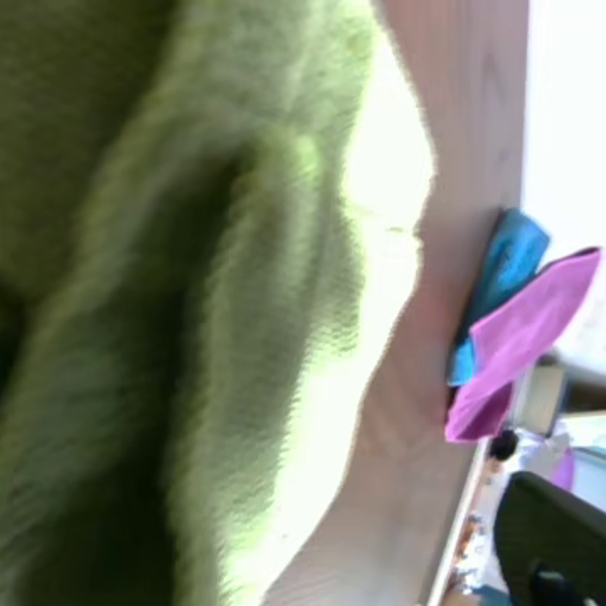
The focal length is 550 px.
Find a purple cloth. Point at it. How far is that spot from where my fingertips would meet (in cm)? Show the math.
Where the fingertips would meet: at (227, 497), depth ≈ 9.5 cm
Purple cloth: at (515, 335), depth ≈ 50.5 cm
Forward = object depth − fingertip depth = 50.5 − 9.5 = 41.0 cm
Right of the fingertips ≈ 26.3 cm
Down from the fingertips ≈ -0.4 cm
Distance = √(forward² + right² + down²) = √(41.0² + 26.3² + (-0.4)²) = 48.7 cm
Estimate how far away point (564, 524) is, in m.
0.075
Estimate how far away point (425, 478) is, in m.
0.563
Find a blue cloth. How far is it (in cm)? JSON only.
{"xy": [519, 244], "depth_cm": 51.5}
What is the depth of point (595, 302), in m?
0.936
